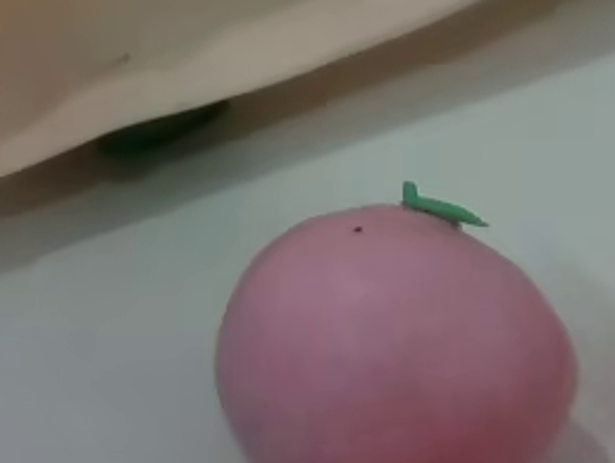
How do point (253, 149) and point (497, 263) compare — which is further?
point (253, 149)

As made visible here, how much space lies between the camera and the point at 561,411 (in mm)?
274

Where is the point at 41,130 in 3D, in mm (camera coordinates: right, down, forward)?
(-70, -27, 378)

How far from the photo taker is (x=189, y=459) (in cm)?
31.6

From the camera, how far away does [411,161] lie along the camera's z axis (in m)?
0.361

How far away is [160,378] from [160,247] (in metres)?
0.041

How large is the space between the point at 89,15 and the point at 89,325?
0.328ft

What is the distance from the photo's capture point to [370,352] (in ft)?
0.845

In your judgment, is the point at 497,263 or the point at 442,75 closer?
the point at 497,263

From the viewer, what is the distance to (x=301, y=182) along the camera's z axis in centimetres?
36.5

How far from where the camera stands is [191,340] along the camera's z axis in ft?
1.109

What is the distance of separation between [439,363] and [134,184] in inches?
5.71

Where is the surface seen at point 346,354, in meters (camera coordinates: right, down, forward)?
(0.007, 0.022, 0.258)

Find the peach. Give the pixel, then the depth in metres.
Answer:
(394, 366), 0.257 metres

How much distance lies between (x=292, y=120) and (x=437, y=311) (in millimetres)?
133

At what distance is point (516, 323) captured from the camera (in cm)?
26.6

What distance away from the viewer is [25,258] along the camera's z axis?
1.213 feet
